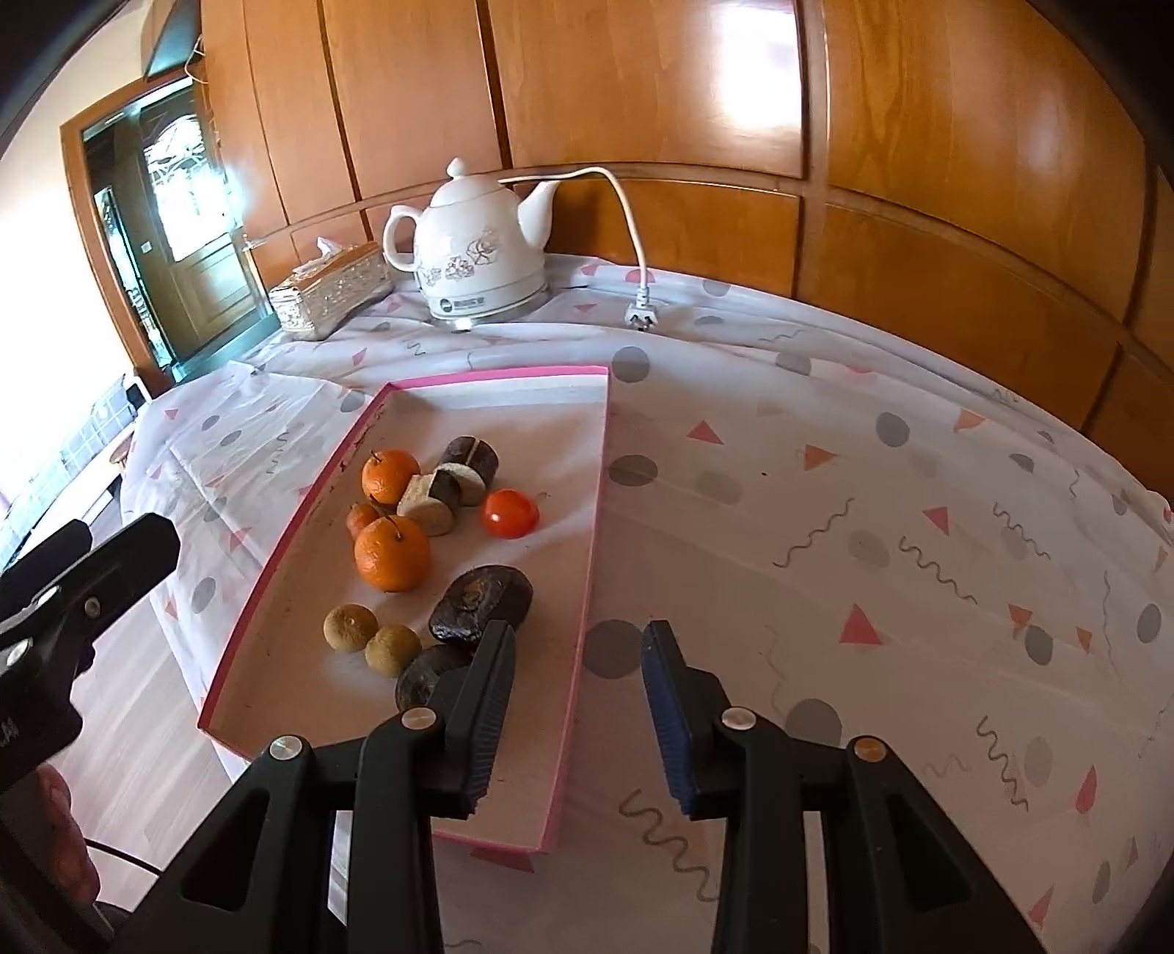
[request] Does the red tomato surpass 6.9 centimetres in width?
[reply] No
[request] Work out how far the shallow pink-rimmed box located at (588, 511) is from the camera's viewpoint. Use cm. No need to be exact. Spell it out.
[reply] Twenty-six centimetres
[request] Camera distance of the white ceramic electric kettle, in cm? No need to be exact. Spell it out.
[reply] Forty-one centimetres
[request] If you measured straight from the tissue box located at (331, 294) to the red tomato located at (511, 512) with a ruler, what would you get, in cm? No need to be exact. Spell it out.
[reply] Fifty-five centimetres
